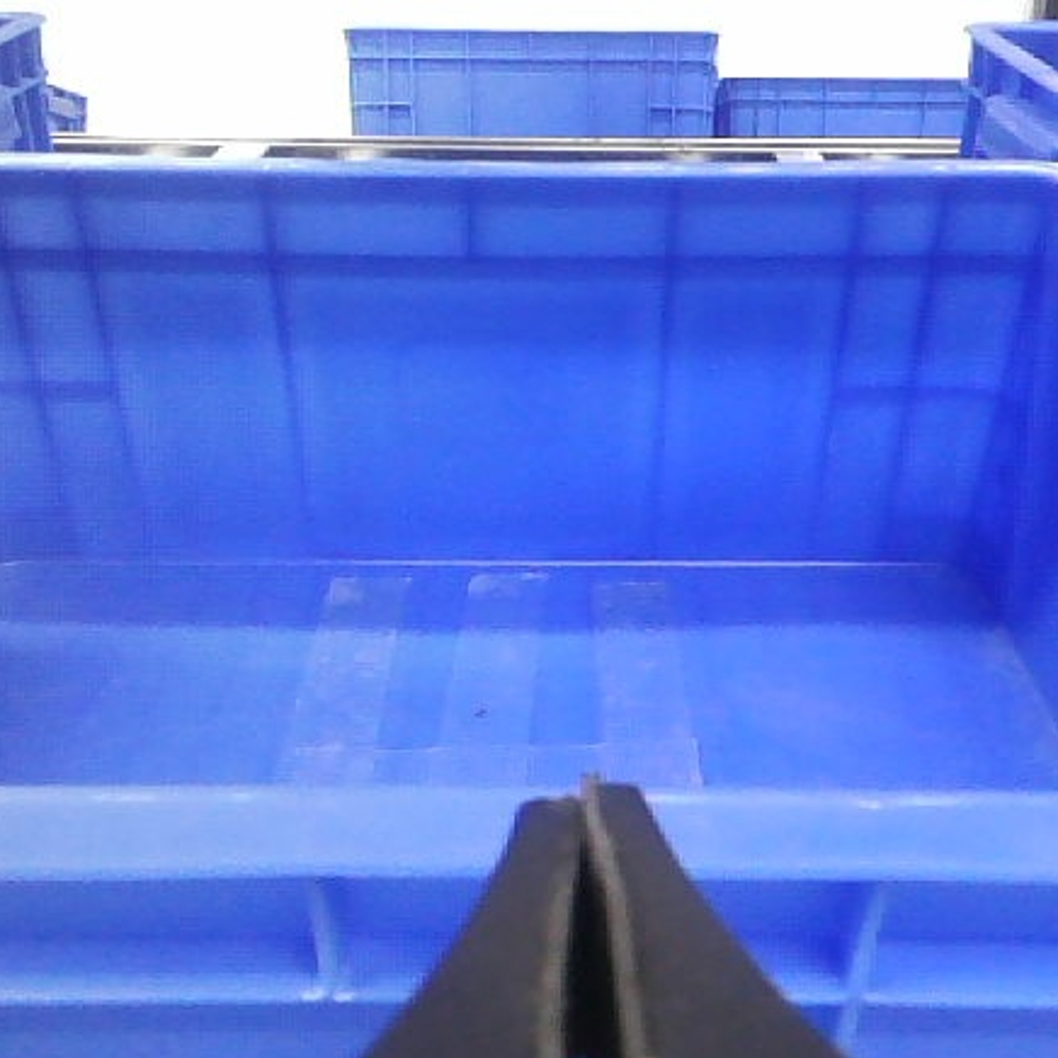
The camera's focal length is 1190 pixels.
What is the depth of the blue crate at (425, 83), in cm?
141.4
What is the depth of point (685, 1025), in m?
0.075
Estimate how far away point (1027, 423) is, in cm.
43.4
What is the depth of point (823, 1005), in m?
0.161
